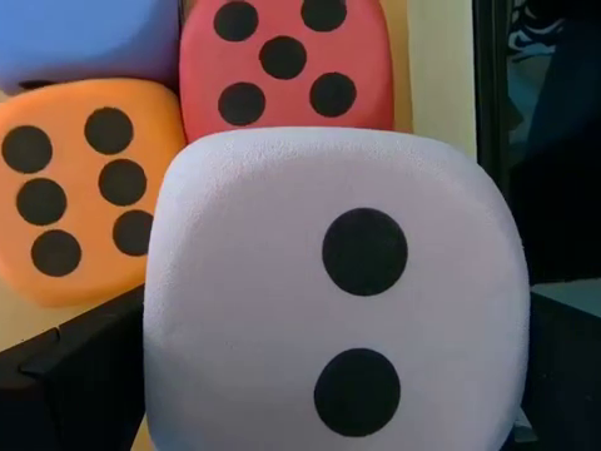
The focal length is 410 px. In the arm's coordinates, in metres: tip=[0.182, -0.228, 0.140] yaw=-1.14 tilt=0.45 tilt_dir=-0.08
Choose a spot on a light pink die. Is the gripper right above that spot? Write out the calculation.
Light pink die: at (336, 291)
Going straight down, the gripper lands at: (324, 299)
Error right in the image ≈ -0.006 m (measured in the arm's xy plane; from this camera angle, the point appears right of the landing spot)
Error up in the image ≈ 0.005 m
Image right, in the arm's axes = (cos(yaw), sin(yaw)) = (cos(-1.14), sin(-1.14)) = (0.418, -0.909)
Image up, in the arm's axes = (-sin(yaw), cos(yaw)) = (0.909, 0.418)
Move = error right * image right + error up * image up = -0.006 * (0.418, -0.909) + 0.005 * (0.909, 0.418) = (0.002, 0.008) m
Target = tip + move = (0.182, -0.228) + (0.002, 0.008) = (0.184, -0.220) m
Length of the move = sqrt(0.002^2 + 0.008^2) = 0.008 m
Lined up (within 0.02 m)? 0.008 < 0.02, so yes
